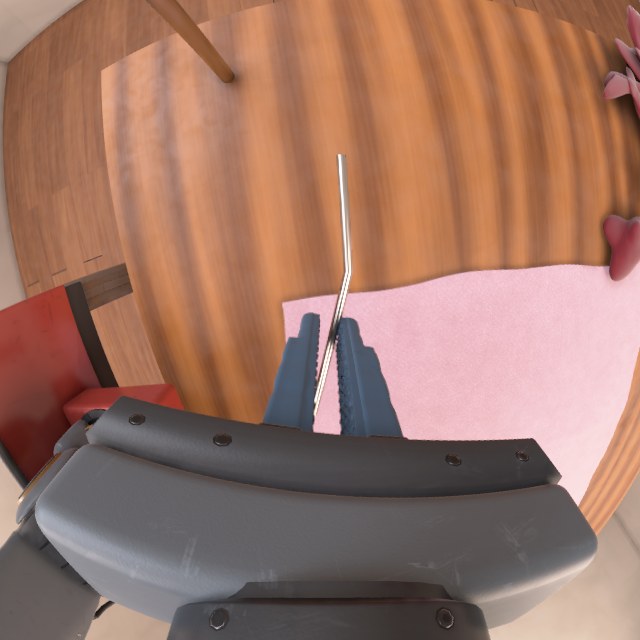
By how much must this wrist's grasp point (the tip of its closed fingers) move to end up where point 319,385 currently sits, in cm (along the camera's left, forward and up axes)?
(0.6, 0.8, -3.8)

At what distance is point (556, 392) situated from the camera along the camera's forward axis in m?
0.381

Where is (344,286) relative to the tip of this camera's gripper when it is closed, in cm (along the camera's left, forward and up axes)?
(-1.0, -1.6, 2.9)

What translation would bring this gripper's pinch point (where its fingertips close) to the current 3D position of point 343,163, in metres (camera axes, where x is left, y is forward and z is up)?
(-0.008, -0.040, 0.101)

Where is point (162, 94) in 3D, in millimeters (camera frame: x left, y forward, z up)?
(187, 265, 268)

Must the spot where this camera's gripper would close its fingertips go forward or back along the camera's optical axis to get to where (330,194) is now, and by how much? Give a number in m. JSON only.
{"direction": "forward", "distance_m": 0.099}

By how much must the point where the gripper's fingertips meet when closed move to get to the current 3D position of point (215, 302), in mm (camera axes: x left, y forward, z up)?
(129, 143, 29)

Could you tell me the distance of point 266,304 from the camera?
1.148 ft

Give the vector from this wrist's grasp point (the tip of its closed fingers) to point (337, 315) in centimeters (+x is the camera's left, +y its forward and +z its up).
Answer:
(-0.6, -0.9, 1.1)

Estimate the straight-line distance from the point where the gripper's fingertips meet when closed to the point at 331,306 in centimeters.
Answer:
13.9

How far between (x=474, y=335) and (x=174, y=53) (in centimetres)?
51.4

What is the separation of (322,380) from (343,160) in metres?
0.146

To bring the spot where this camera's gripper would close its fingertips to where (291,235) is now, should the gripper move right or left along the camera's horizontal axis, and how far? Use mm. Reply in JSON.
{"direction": "left", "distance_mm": 36}

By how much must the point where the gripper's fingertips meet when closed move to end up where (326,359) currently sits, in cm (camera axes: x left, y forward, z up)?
(0.1, 0.1, -1.9)

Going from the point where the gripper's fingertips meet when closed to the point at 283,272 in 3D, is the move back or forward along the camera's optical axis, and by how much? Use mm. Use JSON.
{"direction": "forward", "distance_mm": 129}

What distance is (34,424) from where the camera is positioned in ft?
0.769

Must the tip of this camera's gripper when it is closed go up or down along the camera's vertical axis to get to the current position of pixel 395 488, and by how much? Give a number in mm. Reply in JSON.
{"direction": "down", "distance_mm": 29}

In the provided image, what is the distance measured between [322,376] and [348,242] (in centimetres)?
9.3

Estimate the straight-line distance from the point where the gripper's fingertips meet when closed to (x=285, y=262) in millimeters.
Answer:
150

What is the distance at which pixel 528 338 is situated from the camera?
352 millimetres
